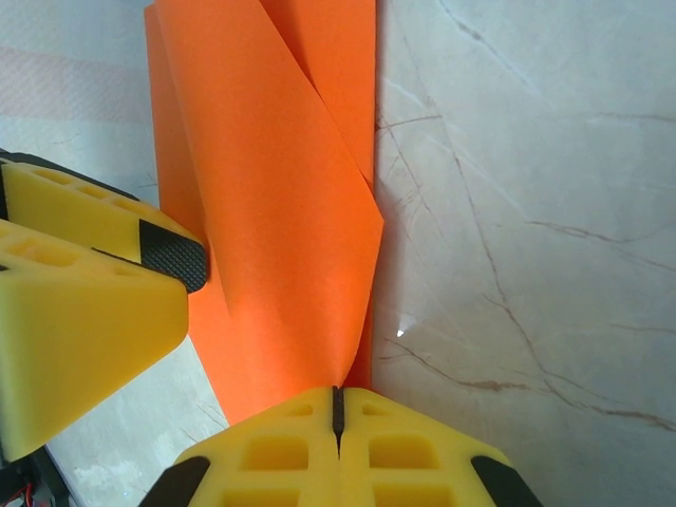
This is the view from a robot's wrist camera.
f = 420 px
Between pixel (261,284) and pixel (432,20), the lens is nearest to pixel (432,20).
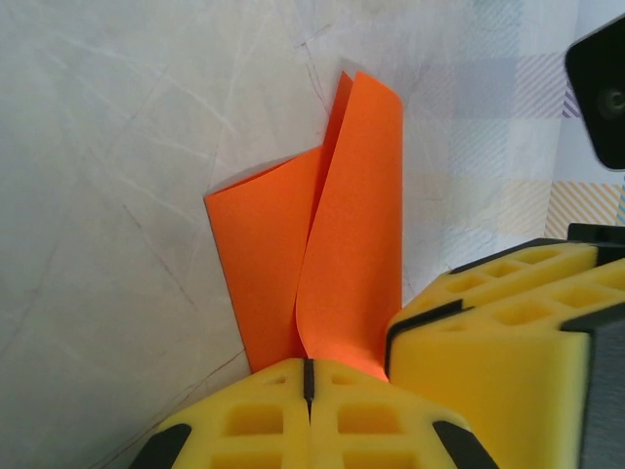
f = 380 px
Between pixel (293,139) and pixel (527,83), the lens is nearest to pixel (293,139).
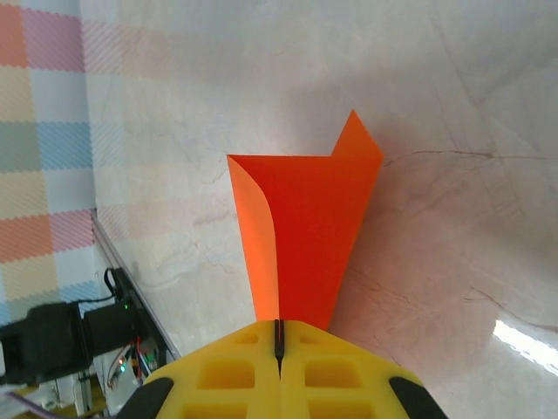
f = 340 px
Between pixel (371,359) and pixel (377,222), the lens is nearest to pixel (371,359).
